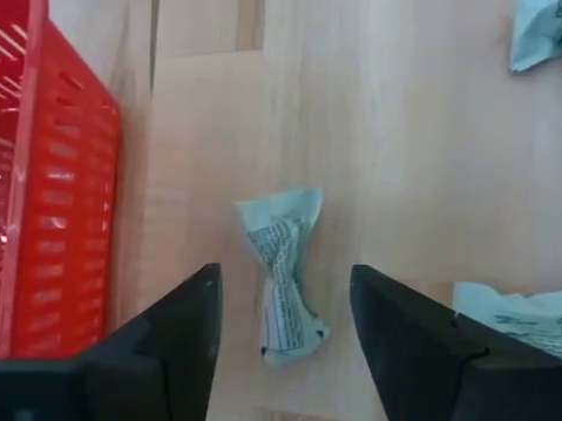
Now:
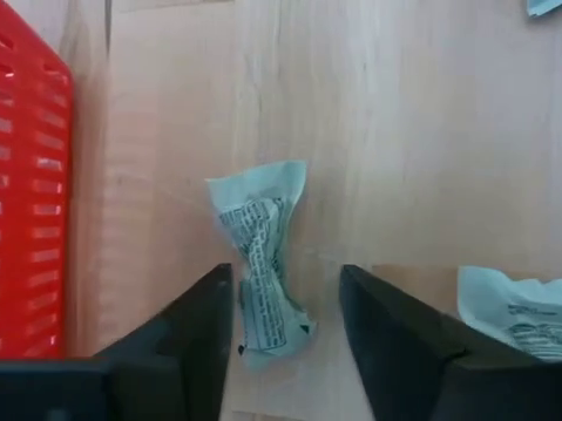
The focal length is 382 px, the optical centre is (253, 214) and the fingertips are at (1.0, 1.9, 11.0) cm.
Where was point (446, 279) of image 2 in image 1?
[443, 291]
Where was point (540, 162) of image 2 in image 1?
[524, 193]
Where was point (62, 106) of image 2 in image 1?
[111, 134]
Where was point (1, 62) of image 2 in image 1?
[72, 101]
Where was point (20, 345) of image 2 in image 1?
[72, 340]
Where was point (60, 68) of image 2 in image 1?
[111, 103]
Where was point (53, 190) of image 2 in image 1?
[102, 208]
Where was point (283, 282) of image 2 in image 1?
[301, 292]
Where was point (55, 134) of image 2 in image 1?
[106, 159]
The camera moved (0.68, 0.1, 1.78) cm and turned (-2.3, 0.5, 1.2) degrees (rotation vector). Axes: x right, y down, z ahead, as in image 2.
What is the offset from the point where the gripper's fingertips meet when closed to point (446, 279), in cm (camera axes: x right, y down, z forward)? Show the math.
In image 1: (443, 291)
Lens distortion: small
With the camera's turn undone = (443, 291) rotated by (2.3, -0.5, -1.2) degrees = (439, 271)
Parallax in y = 271 − 279 = -8 px, too small to triangulate
Depth by eye ≈ 10.4 cm
Right of the camera = (x − centre x) × depth ÷ focal length = (446 − 253) × 10.4 ÷ 382 = 5.3 cm
Down from the camera = (y − centre y) × depth ÷ focal length = (279 − 214) × 10.4 ÷ 382 = 1.8 cm
Offset = (right, down, depth) − fingertips = (5.3, 1.8, 10.4) − (1.0, 1.9, 11.0) = (4.3, -0.1, -0.6) cm
Between the fingers? maybe
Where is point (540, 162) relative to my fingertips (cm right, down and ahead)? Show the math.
In image 1: (524, 193)
Lens distortion: small
With the camera's turn undone = (524, 193) rotated by (2.3, -0.5, -1.2) degrees = (519, 172)
Parallax in x = 519 − 540 = -21 px
Pixels from centre = 519 − 253 = 266 px
Depth = (focal length × move right − pixels from centre × move ahead) ÷ parallax = (382 × 0.68 − 266 × 1.78) ÷ (-21) = (259.76 − 473.48) ÷ (-21) = -213.72 ÷ (-21) = 10.2 cm
Right of the camera = (x − centre x) × depth ÷ focal length = (540 − 253) × 10.2 ÷ 382 = 7.7 cm
Down from the camera = (y − centre y) × depth ÷ focal length = (162 − 214) × 10.2 ÷ 382 = -1.4 cm
Offset = (right, down, depth) − fingertips = (7.7, -1.4, 10.2) − (1.0, 1.9, 11.0) = (6.7, -3.3, -0.8) cm
Between the fingers? no
